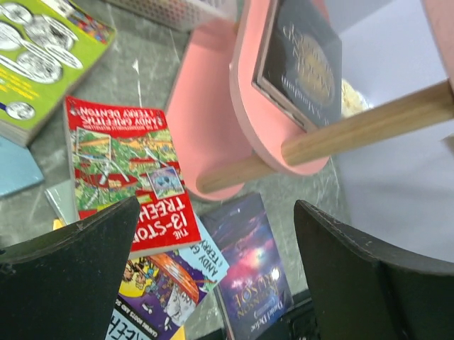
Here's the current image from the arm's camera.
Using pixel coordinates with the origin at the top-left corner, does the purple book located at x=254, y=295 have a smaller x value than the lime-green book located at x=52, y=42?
no
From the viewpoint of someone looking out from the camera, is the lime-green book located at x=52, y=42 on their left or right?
left
